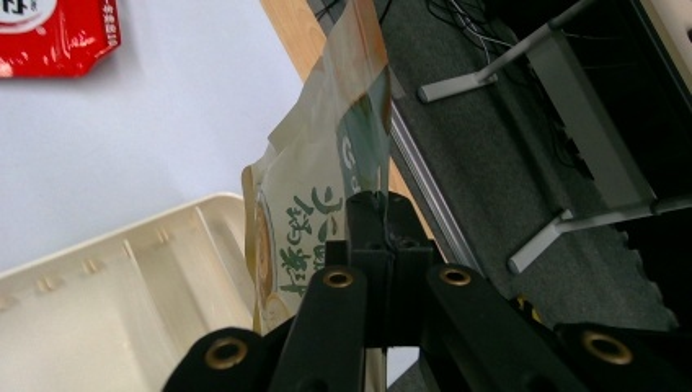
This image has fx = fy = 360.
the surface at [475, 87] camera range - 1.63 m
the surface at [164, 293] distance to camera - 0.27 m
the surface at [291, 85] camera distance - 0.38 m
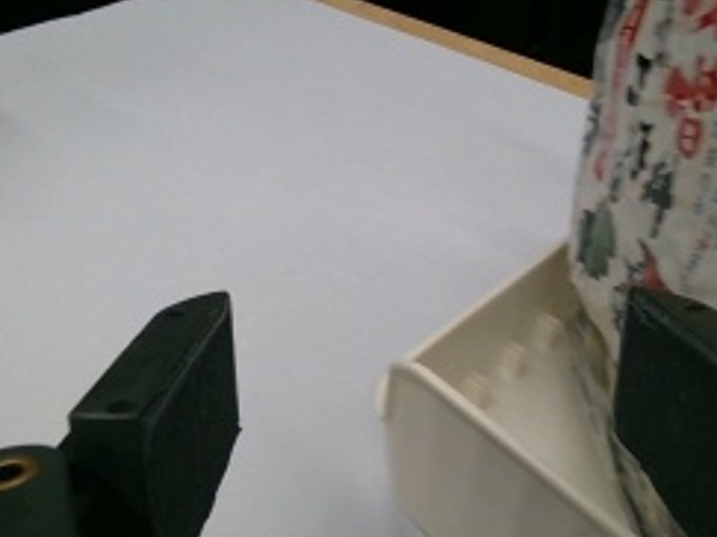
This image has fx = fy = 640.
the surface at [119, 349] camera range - 0.29 m
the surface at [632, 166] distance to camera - 0.18 m
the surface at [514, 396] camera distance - 0.26 m
